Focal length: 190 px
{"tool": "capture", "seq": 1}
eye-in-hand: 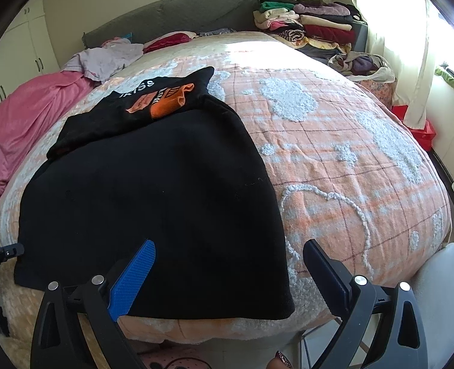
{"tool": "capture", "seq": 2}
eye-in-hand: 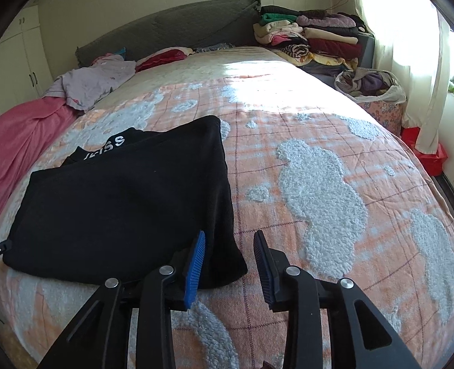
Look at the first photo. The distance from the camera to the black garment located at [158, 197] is 158 mm.
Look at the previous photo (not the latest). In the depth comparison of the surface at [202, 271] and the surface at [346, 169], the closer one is the surface at [202, 271].
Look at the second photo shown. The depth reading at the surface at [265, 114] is 303 mm.
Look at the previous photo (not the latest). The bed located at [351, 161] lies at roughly 168 mm from the camera.
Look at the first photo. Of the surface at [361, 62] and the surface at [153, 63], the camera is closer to the surface at [153, 63].
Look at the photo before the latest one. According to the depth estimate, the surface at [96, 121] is 281 mm from the camera.
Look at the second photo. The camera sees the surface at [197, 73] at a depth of 648 mm.
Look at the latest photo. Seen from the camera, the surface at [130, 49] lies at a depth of 1375 mm.
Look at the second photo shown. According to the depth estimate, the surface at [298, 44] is 1046 mm from the camera.
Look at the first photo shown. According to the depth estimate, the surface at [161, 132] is 217 mm from the camera.
